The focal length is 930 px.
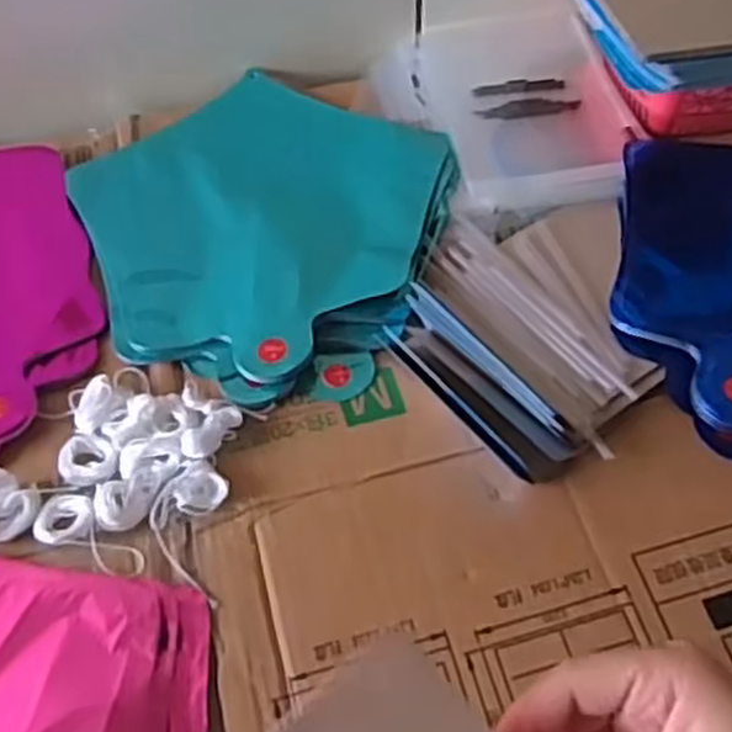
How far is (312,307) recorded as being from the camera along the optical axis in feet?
1.736

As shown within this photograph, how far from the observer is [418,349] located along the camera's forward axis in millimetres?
503

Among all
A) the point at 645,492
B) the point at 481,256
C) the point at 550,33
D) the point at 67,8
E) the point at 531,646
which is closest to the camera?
the point at 531,646

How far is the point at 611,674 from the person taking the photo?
289 millimetres

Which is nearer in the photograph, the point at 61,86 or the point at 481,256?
the point at 481,256

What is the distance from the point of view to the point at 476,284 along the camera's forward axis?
1.775 ft

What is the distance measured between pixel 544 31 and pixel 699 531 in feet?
1.359

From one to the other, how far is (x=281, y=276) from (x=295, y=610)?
0.197 m

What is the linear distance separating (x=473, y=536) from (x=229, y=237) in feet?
0.785

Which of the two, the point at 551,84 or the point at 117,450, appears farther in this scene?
the point at 551,84

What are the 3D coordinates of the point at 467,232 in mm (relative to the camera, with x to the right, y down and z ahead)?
(63, -84, 573)

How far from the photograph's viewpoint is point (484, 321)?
1.714ft

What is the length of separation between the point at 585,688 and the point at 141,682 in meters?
0.214

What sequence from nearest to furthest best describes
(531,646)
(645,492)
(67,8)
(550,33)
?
(531,646) → (645,492) → (67,8) → (550,33)

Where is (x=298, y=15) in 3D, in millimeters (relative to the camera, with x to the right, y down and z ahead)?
(-50, -262, 683)

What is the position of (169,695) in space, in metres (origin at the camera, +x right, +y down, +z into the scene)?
(-0.086, 0.144, 0.419)

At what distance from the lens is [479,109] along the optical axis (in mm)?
649

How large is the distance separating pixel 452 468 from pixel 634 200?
230mm

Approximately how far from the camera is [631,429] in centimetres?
49.9

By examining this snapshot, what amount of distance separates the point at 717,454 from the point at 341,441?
20.1 centimetres

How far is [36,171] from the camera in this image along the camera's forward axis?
0.631 meters

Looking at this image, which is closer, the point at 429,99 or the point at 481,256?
the point at 481,256

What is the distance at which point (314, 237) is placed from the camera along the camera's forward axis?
56.7 centimetres
